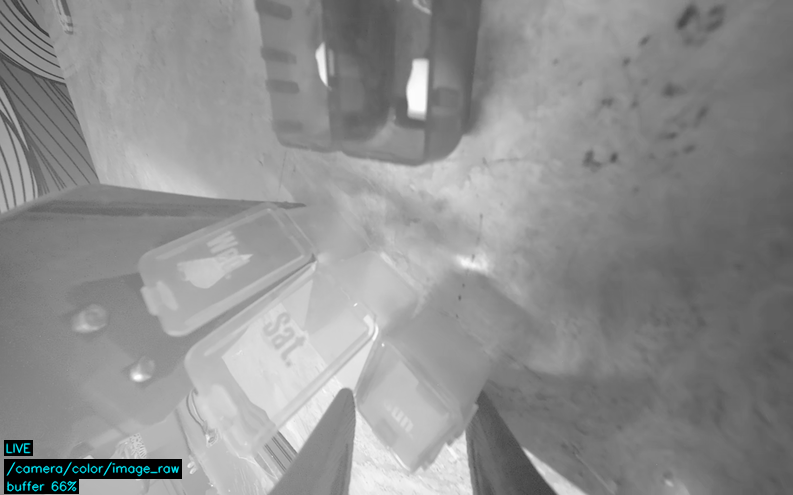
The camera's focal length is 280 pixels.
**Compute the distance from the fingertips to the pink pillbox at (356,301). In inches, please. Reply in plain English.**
The straight-line distance between the gripper tips and the pink pillbox at (356,301) is 1.5 inches.

